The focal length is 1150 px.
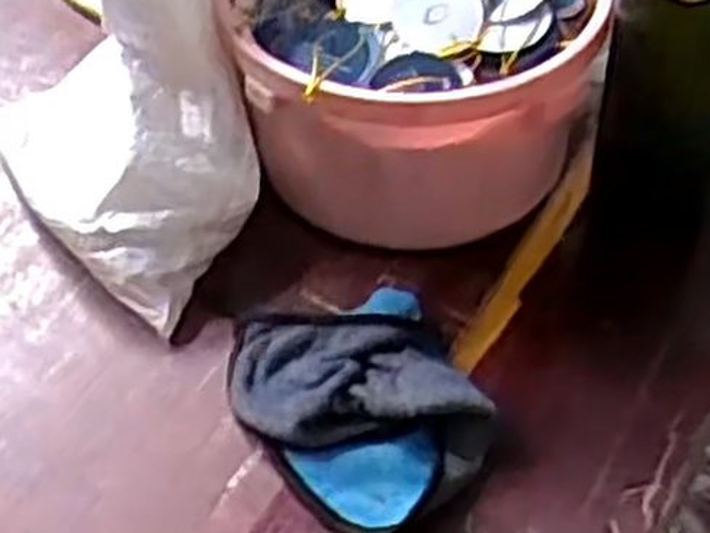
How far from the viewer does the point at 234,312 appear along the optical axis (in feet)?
2.18

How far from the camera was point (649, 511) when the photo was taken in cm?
57.4

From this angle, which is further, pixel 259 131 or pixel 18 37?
pixel 18 37

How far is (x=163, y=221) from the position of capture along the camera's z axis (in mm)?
641

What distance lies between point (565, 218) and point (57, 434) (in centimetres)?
31.6

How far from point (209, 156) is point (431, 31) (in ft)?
0.47

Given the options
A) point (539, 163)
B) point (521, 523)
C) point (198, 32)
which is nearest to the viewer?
point (521, 523)

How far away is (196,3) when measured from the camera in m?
0.64

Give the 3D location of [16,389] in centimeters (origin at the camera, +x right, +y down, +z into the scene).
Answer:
(-18.0, 6.5, 61.6)

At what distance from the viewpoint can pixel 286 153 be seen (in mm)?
665

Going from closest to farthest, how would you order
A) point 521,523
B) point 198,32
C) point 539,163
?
point 521,523
point 198,32
point 539,163

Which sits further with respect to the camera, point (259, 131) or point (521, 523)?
point (259, 131)

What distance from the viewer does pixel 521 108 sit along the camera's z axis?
0.59 meters

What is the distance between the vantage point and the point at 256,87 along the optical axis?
611mm

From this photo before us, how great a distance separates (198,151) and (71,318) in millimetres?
118

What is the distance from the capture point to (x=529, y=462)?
590mm

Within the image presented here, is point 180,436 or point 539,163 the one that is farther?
point 539,163

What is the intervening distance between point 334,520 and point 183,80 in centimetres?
25.3

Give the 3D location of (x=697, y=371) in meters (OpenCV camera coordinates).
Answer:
(0.187, 0.057, 0.636)

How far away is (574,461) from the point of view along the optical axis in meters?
0.59

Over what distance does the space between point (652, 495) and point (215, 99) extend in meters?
0.31

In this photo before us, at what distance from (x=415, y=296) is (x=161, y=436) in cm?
15.5

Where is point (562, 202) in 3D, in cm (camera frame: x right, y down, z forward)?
(12.7, -3.9, 70.3)
